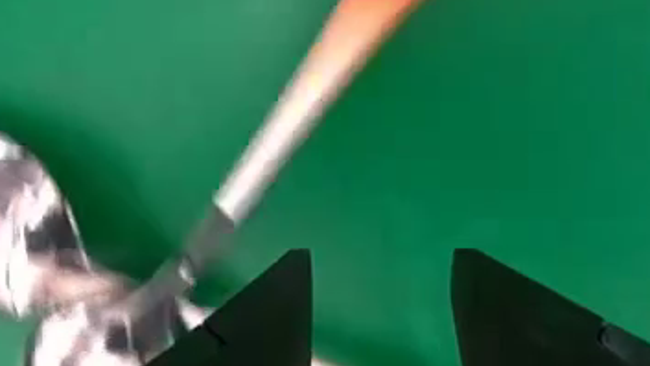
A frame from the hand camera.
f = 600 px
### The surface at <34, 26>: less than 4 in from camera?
no

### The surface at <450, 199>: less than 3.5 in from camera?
no

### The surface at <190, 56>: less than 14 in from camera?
yes

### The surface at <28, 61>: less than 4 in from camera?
no

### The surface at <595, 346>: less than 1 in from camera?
no

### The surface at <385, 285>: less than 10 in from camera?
yes

